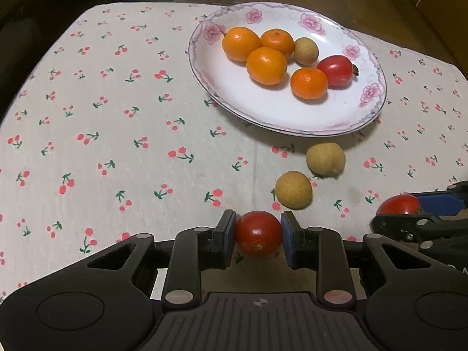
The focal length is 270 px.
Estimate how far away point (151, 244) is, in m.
0.092
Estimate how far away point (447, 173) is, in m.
0.235
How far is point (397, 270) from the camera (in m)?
0.067
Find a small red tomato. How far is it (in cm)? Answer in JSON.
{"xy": [258, 233], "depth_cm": 13.9}
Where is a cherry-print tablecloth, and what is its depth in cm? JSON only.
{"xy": [81, 114], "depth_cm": 19.5}
